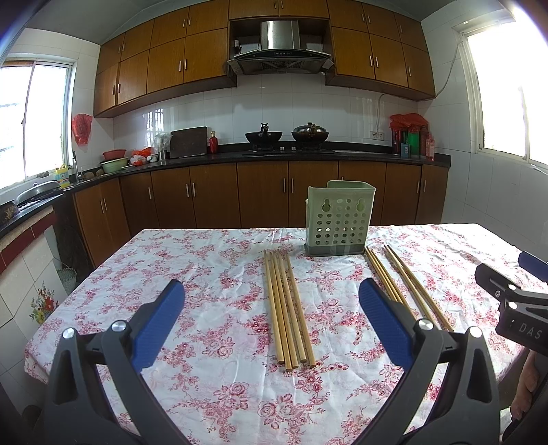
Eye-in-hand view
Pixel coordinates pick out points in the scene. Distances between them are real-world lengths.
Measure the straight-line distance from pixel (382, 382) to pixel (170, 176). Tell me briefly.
Just about 1.75 meters.
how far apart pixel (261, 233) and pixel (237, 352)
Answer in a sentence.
It's about 0.34 meters.
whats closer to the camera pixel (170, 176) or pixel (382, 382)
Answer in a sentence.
Pixel (382, 382) is in front.
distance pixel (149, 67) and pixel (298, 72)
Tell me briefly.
Estimated: 1.49 meters.
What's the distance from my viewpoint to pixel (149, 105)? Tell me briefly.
Looks like 1.81 meters.
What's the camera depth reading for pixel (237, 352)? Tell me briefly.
0.21 meters, roughly.
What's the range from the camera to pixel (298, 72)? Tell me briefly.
1.69 meters.
